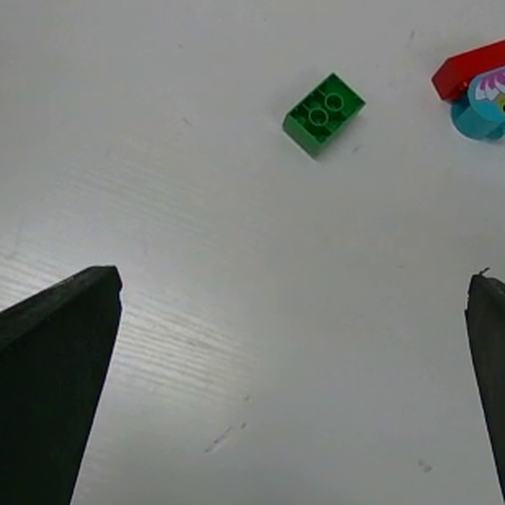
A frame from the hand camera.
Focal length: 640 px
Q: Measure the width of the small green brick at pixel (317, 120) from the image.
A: 3.2 centimetres
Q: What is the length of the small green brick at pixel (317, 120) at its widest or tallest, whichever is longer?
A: 5.2 centimetres
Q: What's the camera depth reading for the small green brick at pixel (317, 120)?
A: 42.8 centimetres
